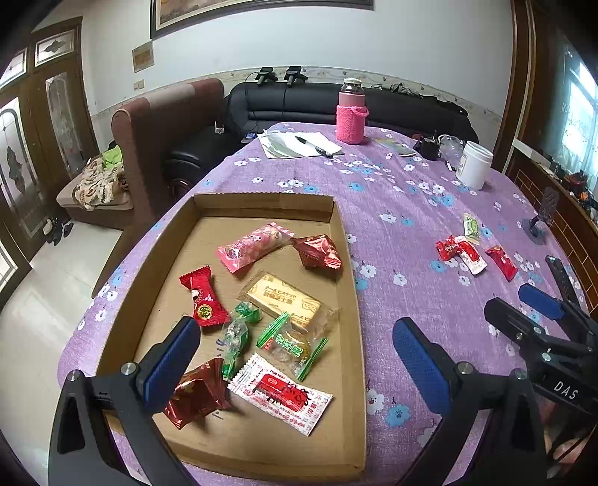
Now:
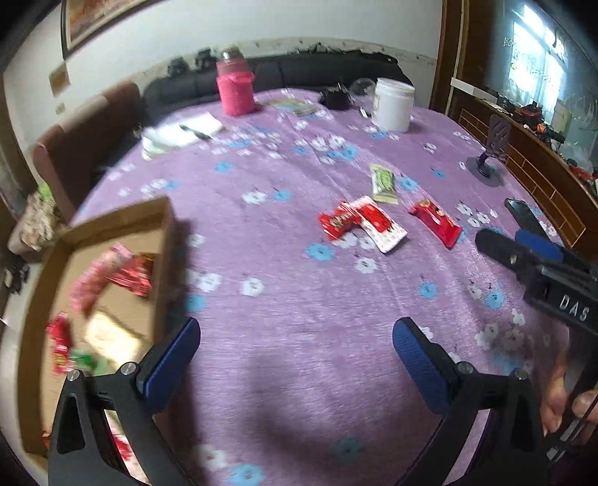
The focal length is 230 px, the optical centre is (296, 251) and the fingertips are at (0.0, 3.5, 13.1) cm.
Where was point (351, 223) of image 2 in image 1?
[455, 251]
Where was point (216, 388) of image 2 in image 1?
[380, 345]
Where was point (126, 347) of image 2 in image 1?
[307, 308]
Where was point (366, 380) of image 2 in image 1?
[468, 349]
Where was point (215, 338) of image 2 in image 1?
[378, 310]
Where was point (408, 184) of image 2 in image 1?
[486, 232]
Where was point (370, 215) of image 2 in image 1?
[467, 248]
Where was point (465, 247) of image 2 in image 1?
[518, 282]
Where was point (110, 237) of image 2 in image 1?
[253, 215]
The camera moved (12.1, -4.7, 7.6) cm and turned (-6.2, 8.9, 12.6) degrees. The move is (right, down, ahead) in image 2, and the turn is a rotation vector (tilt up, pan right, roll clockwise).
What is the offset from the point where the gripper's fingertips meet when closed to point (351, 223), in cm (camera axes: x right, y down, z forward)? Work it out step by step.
Match in image 1: (455, 251)
Lens distortion: too large to triangulate
Depth by eye ≈ 22.8 cm
Right of the camera = (x - centre x) · depth / focal length = (351 - 296) · 22.8 / 230 = 5.5 cm
Down from the camera = (y - centre y) · depth / focal length = (223 - 251) · 22.8 / 230 = -2.8 cm
Offset = (right, down, depth) - fingertips = (5.5, -2.8, 22.8) - (0.0, 3.5, 13.1) = (5.5, -6.3, 9.7) cm
Would the fingertips close on that exact spot? no
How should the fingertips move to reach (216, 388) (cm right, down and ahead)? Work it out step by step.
Match in image 1: (380, 345)
Lens distortion: too large to triangulate
Depth by eye ≈ 13.7 cm
Right of the camera ≈ -5.8 cm
Down from the camera ≈ 9.8 cm
Offset = (right, down, depth) - fingertips = (-5.8, 9.8, 13.7) - (0.0, 3.5, 13.1) = (-5.8, 6.3, 0.6) cm
Would the fingertips close on that exact spot? no
